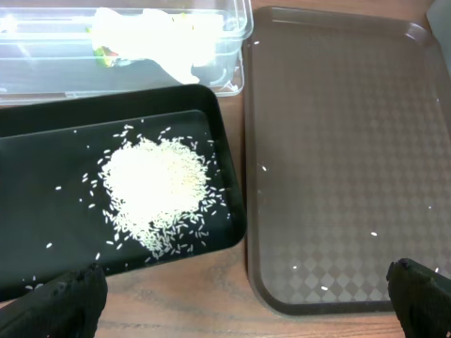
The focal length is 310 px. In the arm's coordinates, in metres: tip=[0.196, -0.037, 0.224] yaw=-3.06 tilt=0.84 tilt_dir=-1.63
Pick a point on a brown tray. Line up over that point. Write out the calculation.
Brown tray: at (366, 197)
Where the gripper would land: (208, 286)
Error right in the picture ~ 0.186 m
Error up in the picture ~ 0.101 m
Picture right, in the arm's axes = (cos(yaw), sin(yaw)) = (cos(-3.06), sin(-3.06)) = (-0.997, -0.082)
Picture up, in the arm's axes = (-sin(yaw), cos(yaw)) = (0.082, -0.997)
Move = error right * picture right + error up * picture up = 0.186 * (-0.997, -0.082) + 0.101 * (0.082, -0.997) = (-0.177, -0.116) m
Goal = tip + move = (0.196, -0.037) + (-0.177, -0.116) = (0.019, -0.153) m
Distance to move = sqrt((-0.177)**2 + (-0.116)**2) = 0.212 m
Lined up already (within 0.02 m)? 0.212 >= 0.02, so no
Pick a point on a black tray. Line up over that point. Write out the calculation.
Black tray: at (22, 150)
Where the gripper would land: (208, 286)
Error right in the picture ~ -0.210 m
Error up in the picture ~ 0.137 m
Picture right, in the arm's axes = (cos(yaw), sin(yaw)) = (cos(-3.06), sin(-3.06)) = (-0.997, -0.082)
Picture up, in the arm's axes = (-sin(yaw), cos(yaw)) = (0.082, -0.997)
Move = error right * picture right + error up * picture up = -0.210 * (-0.997, -0.082) + 0.137 * (0.082, -0.997) = (0.221, -0.119) m
Goal = tip + move = (0.196, -0.037) + (0.221, -0.119) = (0.417, -0.156) m
Distance to move = sqrt(0.221**2 + (-0.119)**2) = 0.251 m
Lined up already (within 0.02 m)? 0.251 >= 0.02, so no
